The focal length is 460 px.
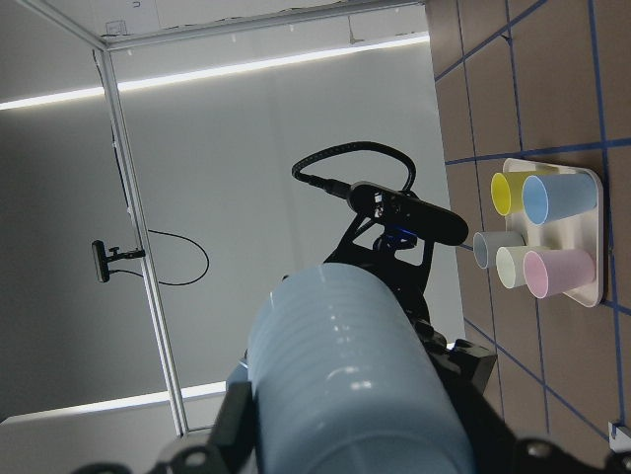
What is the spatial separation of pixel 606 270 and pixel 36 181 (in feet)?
6.807

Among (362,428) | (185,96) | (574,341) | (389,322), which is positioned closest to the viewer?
(362,428)

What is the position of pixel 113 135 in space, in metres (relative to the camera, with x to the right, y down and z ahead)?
(-0.577, -0.287, 1.299)

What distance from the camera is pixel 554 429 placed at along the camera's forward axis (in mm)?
935

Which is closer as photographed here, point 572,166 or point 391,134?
point 572,166

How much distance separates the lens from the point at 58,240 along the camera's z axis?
199.5cm

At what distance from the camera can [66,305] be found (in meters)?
2.058

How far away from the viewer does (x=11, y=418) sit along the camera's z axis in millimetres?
2143

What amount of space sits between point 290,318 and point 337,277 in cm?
2.7

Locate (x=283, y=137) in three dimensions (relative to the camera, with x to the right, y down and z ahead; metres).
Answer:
(-0.131, -0.382, 1.767)

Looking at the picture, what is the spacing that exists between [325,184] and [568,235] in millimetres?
588

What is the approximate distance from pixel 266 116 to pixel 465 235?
5.014ft

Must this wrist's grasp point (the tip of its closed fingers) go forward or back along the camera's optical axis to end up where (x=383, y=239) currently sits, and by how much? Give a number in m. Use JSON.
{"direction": "forward", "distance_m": 0.169}

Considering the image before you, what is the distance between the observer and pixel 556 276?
0.697 m

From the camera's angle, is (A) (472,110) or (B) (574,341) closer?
(B) (574,341)

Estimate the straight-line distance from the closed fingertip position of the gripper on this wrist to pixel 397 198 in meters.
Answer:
0.190

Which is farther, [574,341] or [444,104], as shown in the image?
[444,104]

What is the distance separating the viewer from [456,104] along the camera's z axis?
1.182 m

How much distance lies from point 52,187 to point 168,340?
1.010m

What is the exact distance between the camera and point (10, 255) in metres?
2.016

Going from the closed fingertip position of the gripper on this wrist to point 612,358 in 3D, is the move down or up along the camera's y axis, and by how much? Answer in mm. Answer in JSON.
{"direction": "down", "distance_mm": 131}

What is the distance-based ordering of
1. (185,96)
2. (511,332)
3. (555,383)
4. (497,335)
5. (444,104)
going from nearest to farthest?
(555,383), (511,332), (497,335), (444,104), (185,96)

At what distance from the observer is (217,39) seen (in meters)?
1.403

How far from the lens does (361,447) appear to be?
11.2cm

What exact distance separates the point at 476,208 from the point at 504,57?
393 millimetres

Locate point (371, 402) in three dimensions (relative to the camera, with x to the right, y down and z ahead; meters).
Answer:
(0.013, 0.041, 0.113)

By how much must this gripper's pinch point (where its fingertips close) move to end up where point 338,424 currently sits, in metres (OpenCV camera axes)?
(-0.007, -0.012, -0.049)
